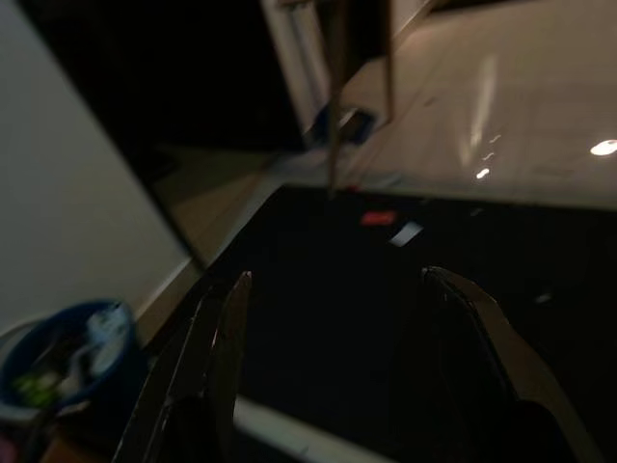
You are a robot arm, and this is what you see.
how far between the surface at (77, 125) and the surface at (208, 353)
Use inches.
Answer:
Straight line: 44.7in.
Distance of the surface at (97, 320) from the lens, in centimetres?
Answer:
About 98.8cm.
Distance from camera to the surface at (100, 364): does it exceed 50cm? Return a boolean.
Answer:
true
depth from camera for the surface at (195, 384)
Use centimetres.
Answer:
About 6.8cm from the camera.
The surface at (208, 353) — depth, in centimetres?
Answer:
Roughly 7.4cm.
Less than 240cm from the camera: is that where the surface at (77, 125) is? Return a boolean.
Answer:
true
